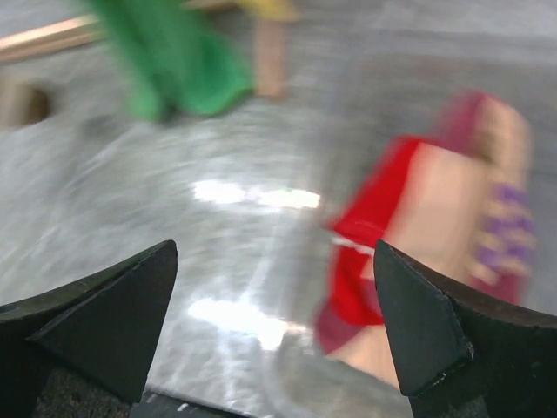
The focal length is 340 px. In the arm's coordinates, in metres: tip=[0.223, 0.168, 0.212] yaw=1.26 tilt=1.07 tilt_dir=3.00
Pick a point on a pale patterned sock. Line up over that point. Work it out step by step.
Pale patterned sock: pixel (506, 228)
Going straight down, the gripper lands at: (334, 257)
Gap right in the picture ≈ 0.124 m
Gap up in the picture ≈ 0.017 m
Picture right, in the arm's axes = (cos(yaw), sin(yaw)) = (cos(1.26), sin(1.26)) = (0.306, 0.952)
Picture up, in the arm's axes = (-sin(yaw), cos(yaw)) = (-0.952, 0.306)
Move = gap right × picture right + gap up × picture up = 0.124 × (0.306, 0.952) + 0.017 × (-0.952, 0.306) = (0.022, 0.123) m
New position = tip + move = (0.223, 0.168) + (0.022, 0.123) = (0.245, 0.291) m
Distance to move = √(0.022² + 0.123²) = 0.125 m
Lined up before the move (within 0.02 m)? 0.125 ≥ 0.02, so no
